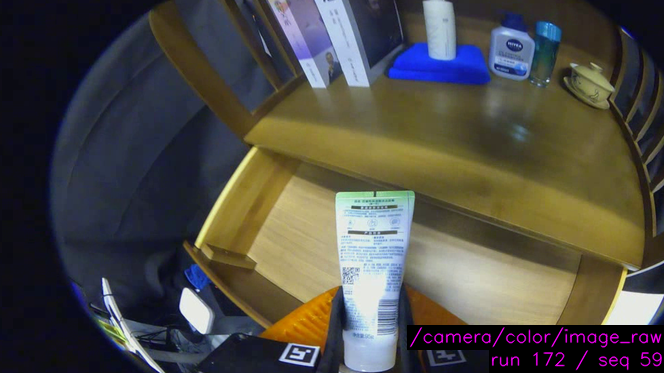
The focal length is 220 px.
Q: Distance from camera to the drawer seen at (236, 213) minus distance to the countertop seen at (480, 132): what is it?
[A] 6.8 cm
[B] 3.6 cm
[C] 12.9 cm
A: C
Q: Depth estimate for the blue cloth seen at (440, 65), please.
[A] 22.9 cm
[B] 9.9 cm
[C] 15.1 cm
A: A
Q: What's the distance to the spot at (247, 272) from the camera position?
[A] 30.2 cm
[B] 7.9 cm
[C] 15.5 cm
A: A
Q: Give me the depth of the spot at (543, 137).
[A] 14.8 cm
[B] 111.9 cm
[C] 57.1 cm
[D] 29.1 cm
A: A
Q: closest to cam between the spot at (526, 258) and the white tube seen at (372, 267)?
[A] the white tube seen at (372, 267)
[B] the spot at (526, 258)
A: A
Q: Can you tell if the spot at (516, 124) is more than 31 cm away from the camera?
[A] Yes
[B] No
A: B
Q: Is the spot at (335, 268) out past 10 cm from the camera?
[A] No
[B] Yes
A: B
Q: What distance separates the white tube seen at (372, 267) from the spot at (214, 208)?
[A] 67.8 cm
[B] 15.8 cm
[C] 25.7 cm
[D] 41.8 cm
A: C
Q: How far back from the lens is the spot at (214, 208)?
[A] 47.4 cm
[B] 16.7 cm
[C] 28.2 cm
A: C
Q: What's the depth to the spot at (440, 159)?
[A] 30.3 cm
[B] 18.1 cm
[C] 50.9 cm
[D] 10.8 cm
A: B
